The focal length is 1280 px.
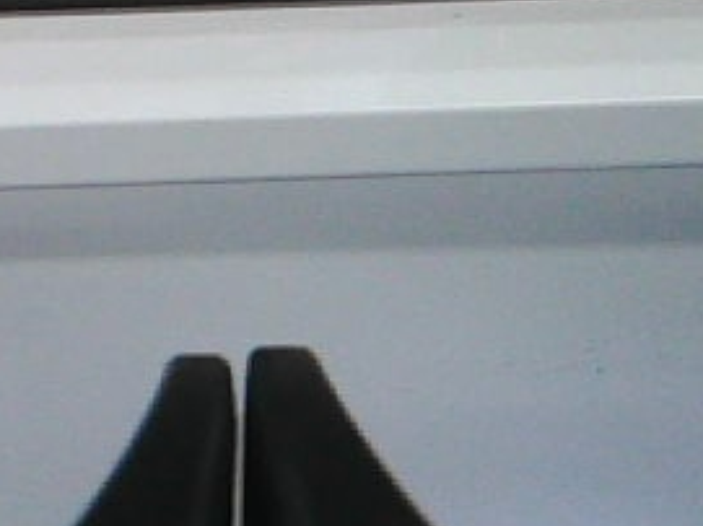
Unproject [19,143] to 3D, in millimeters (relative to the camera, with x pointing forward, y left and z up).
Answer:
(329, 87, 31)

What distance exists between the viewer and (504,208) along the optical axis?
14.34 inches

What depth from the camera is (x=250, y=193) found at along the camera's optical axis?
35.2 cm

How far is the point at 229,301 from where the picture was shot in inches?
14.66

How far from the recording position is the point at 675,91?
344 millimetres

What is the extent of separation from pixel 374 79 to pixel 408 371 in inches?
3.75

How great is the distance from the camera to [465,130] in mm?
341

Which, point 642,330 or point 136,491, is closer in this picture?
point 136,491

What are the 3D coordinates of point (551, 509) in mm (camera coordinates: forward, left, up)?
(427, -63, -77)

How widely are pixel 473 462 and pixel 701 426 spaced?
71 millimetres

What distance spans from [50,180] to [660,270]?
17.7 centimetres

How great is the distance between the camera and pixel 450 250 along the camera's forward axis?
1.216 feet

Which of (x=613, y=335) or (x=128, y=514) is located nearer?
(x=128, y=514)

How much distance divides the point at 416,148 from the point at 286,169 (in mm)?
35

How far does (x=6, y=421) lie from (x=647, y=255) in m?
0.20

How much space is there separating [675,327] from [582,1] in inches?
3.96

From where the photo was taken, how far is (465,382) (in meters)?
0.40

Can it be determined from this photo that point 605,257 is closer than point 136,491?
No

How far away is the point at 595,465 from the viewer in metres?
0.42

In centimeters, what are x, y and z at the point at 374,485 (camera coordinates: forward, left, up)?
(9.4, -0.2, -1.6)

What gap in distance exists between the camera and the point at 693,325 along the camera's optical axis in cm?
39.3
